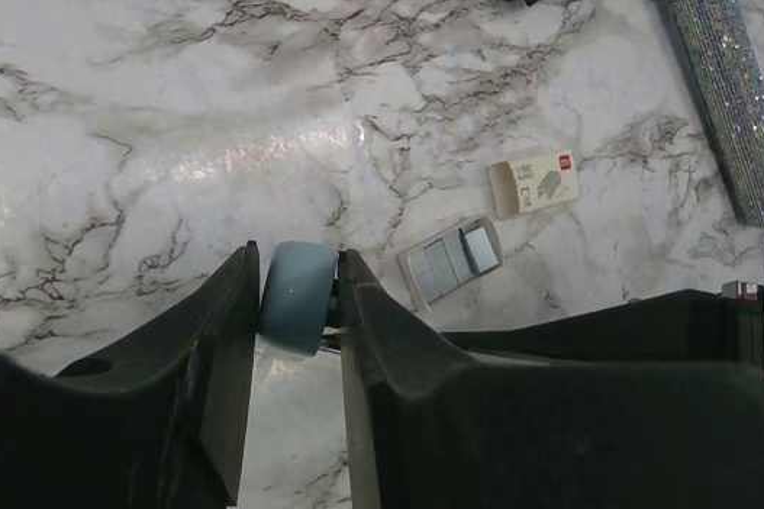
- breadth of the small box at column 528, row 184: 3 centimeters.
